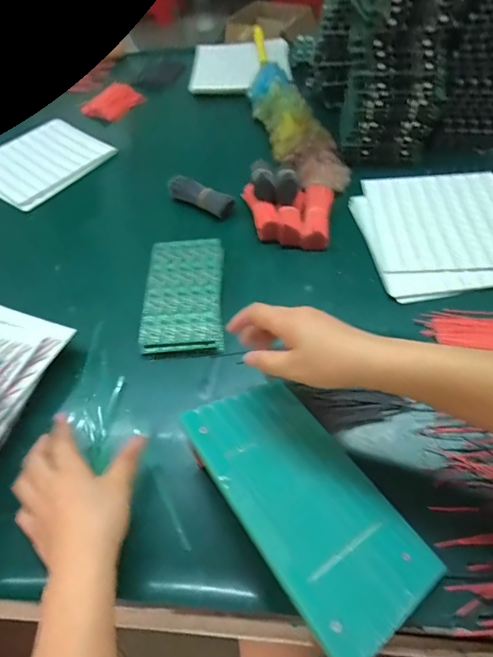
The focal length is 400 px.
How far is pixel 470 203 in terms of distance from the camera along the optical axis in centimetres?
64.1

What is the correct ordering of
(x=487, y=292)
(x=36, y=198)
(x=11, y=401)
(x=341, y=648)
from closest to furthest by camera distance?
(x=341, y=648) → (x=11, y=401) → (x=487, y=292) → (x=36, y=198)

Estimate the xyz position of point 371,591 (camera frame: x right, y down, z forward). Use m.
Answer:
(0.098, 0.208, 0.319)

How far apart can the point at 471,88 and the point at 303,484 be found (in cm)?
66.7

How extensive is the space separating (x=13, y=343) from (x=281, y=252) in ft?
1.260

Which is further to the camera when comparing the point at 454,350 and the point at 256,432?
the point at 256,432

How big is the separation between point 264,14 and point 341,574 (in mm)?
2487

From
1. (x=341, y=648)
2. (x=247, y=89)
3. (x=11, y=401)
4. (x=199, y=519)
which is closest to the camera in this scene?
(x=341, y=648)

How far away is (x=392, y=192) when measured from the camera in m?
0.678

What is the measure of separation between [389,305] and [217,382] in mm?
254

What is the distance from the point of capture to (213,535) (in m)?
0.406

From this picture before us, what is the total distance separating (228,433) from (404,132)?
59.4 centimetres

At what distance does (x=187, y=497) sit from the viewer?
1.408ft

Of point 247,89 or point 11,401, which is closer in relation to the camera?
point 11,401

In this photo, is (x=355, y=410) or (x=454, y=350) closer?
(x=454, y=350)

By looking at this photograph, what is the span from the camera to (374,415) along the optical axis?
45.7 cm

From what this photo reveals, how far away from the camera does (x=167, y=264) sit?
58.7 cm

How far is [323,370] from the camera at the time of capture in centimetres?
34.5

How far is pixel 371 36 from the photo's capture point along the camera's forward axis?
1.851 feet

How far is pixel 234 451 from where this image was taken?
38.2 centimetres

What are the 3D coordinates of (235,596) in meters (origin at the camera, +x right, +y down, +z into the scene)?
(-0.010, 0.234, 0.353)

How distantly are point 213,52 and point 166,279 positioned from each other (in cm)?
68.2

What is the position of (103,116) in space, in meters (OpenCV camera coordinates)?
(-0.325, -0.485, 0.923)
